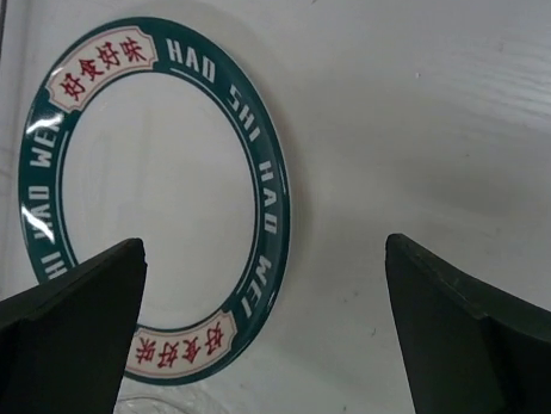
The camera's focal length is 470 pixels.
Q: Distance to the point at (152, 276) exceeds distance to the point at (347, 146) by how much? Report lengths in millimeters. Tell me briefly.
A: With the point at (347, 146) set to zero depth, the point at (152, 276) sits at 70 millimetres.
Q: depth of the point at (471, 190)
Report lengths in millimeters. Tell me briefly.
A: Seen from the camera, the point at (471, 190) lies at a depth of 192 millimetres.
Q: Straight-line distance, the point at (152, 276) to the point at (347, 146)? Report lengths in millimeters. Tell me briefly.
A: Going straight from the point at (152, 276) to the point at (347, 146) covers 146 millimetres.
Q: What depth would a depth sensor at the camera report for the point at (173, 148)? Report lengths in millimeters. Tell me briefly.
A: The camera sees the point at (173, 148) at a depth of 267 millimetres.
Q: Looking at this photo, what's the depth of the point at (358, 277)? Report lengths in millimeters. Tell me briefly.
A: The point at (358, 277) lies at roughly 220 millimetres from the camera.
